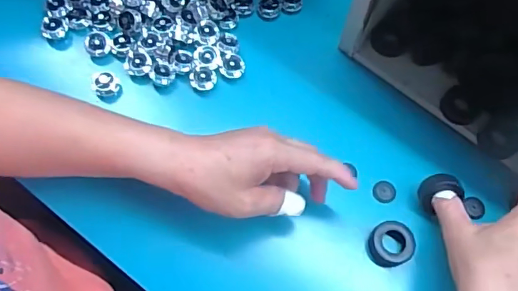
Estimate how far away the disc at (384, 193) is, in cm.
42.4
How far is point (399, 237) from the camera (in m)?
0.391
